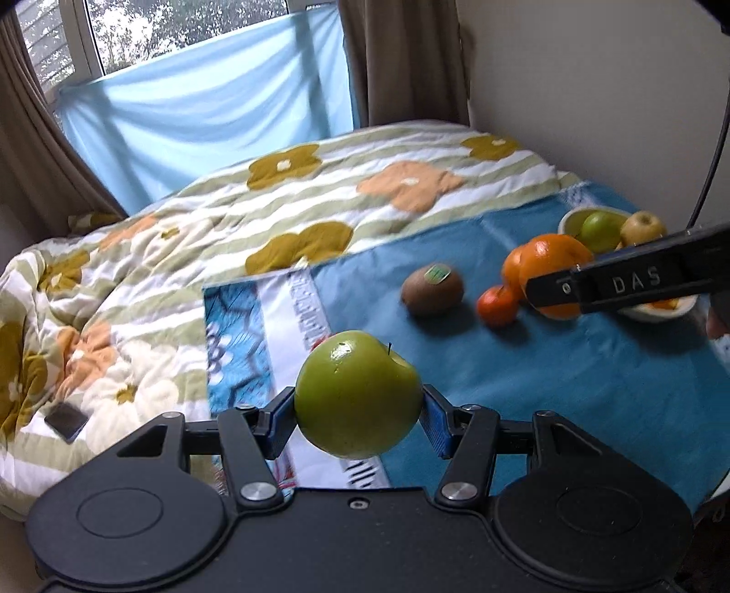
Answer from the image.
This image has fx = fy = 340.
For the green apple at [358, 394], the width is 1.9in.
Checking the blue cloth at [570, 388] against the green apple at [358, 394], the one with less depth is the green apple.
